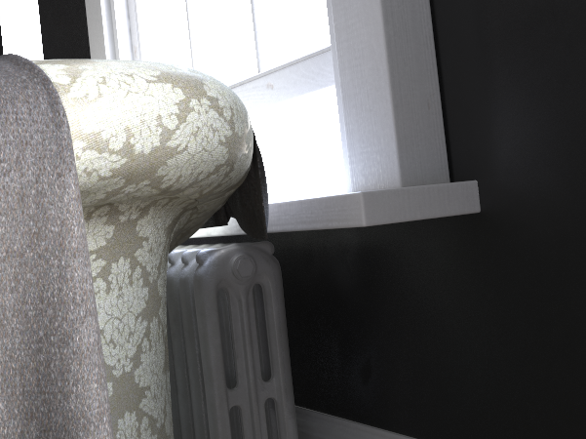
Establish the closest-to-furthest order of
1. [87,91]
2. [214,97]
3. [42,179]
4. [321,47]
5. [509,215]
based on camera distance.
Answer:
[42,179], [87,91], [214,97], [509,215], [321,47]

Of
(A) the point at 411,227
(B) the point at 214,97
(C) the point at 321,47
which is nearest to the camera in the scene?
(B) the point at 214,97

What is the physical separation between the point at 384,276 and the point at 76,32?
2.39 metres

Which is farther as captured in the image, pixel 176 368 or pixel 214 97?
pixel 176 368

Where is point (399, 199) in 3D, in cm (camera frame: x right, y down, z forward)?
(21, -4, 169)

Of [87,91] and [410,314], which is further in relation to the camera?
[410,314]

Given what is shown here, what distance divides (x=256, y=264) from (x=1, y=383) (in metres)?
1.23

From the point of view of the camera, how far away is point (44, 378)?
3.21ft

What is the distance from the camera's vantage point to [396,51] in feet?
5.91

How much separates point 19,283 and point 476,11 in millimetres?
1144

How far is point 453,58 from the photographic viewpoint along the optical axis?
182 centimetres

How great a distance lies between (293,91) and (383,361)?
73 cm

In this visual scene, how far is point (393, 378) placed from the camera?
211 cm

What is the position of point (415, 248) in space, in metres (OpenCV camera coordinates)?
(0.28, 0.07, 1.99)

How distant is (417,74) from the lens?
6.00 ft

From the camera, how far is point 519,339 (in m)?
1.74

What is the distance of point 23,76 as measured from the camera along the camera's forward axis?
1023 millimetres

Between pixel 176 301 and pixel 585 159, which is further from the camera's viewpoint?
pixel 176 301

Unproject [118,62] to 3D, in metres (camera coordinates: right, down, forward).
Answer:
(-0.24, -0.21, 1.15)

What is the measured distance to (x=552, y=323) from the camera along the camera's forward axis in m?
1.67

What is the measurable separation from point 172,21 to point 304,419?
1.40 metres

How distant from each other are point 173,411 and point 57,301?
4.63ft

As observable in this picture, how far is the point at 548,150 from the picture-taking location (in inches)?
64.2
